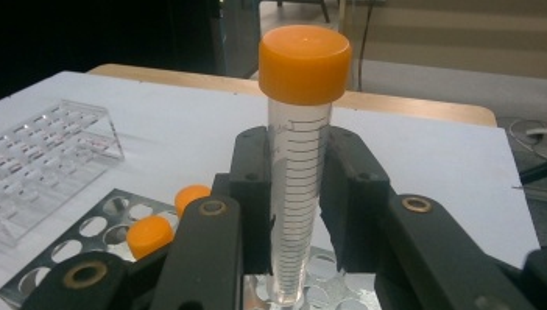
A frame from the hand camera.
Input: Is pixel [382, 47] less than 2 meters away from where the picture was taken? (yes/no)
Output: yes
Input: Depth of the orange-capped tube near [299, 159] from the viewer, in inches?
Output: about 3 inches
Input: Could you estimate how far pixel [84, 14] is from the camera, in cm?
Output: about 137 centimeters
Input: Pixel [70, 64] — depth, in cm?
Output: about 136 centimeters
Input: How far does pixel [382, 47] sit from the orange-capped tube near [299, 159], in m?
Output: about 1.64 meters
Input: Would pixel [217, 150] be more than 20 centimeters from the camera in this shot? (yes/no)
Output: yes
